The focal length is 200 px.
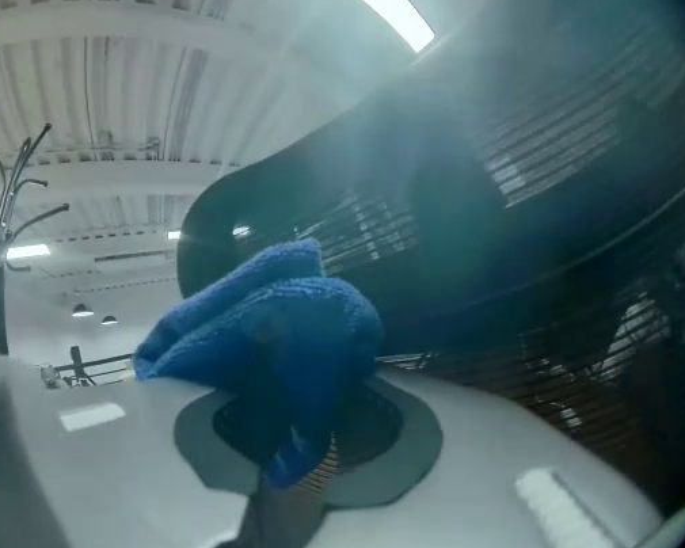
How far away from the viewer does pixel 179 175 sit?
1.734 meters

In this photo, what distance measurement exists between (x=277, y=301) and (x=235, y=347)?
2.1 cm

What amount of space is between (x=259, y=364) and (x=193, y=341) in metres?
0.024

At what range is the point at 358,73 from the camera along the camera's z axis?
58.73 inches

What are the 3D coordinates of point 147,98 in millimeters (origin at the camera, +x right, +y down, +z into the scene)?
(-1576, -1442, 854)

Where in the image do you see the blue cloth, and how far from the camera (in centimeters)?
(262, 330), 6.2 centimeters

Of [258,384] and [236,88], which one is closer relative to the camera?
[258,384]

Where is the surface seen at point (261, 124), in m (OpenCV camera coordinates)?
(-0.847, -1.626, 1.757)

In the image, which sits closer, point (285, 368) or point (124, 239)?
point (285, 368)

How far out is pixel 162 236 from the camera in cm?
302.3

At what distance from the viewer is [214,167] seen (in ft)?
6.737

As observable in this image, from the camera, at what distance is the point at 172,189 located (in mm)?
1700

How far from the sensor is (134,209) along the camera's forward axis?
6.574 feet

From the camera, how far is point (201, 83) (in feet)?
3.340

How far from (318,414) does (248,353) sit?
0.110ft

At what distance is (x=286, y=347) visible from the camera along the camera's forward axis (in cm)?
6.3

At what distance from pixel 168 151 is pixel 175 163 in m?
0.198

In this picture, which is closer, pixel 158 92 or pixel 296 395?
pixel 296 395
